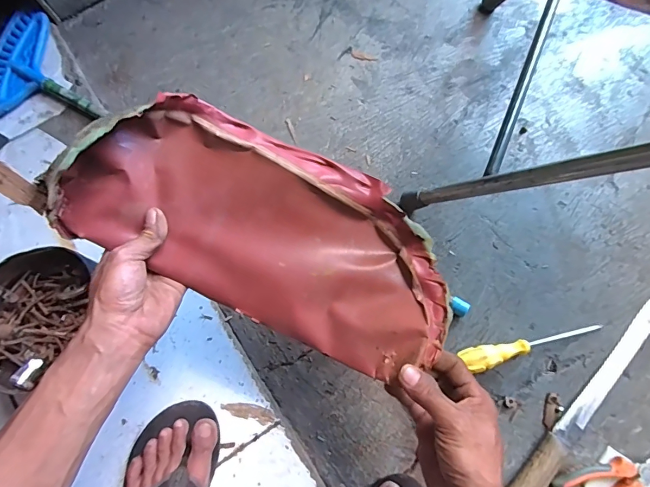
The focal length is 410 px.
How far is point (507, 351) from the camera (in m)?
0.560
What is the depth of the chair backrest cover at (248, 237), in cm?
40.0
